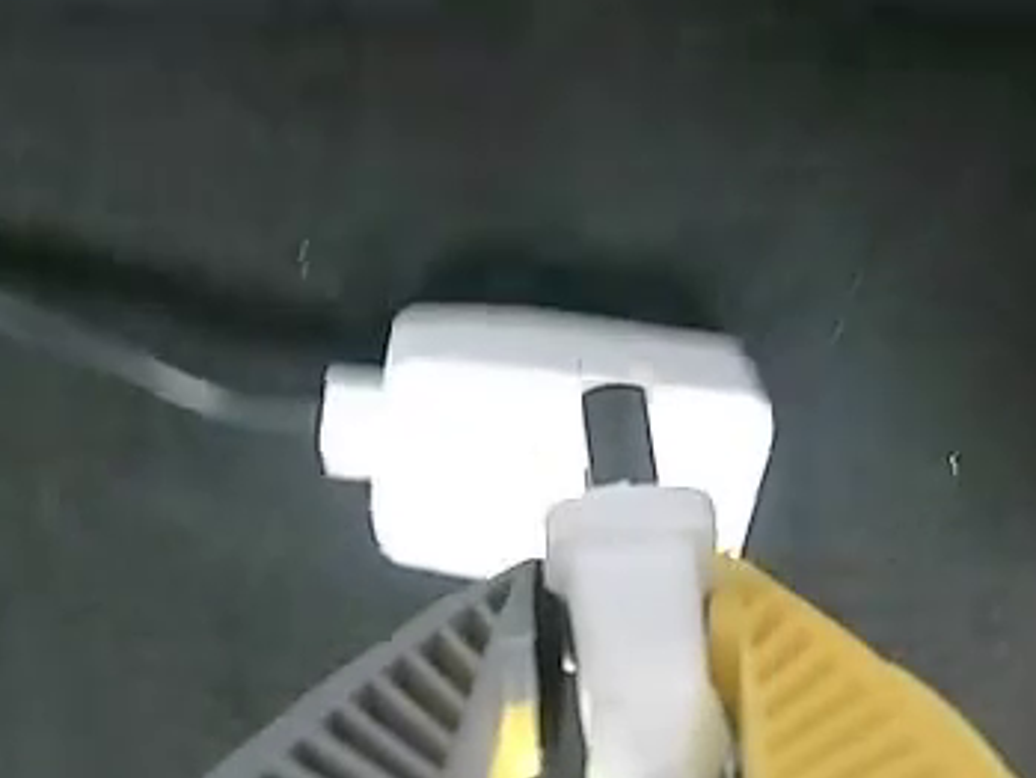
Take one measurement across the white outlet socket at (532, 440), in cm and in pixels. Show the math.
Actual span: about 6.2 cm
Endpoints: (319, 440), (773, 440)
Span in the image = 773 - 319 = 454 px
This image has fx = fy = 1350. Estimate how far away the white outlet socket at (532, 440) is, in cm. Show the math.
Distance = focal length * actual span / span in the image = 1350 * 6.2 / 454 = 18.4 cm
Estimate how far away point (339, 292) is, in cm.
18.4
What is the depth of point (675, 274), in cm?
18.8
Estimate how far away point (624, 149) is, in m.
0.18
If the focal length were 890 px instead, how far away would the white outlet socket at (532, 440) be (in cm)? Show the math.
Distance = focal length * actual span / span in the image = 890 * 6.2 / 454 = 12.2 cm
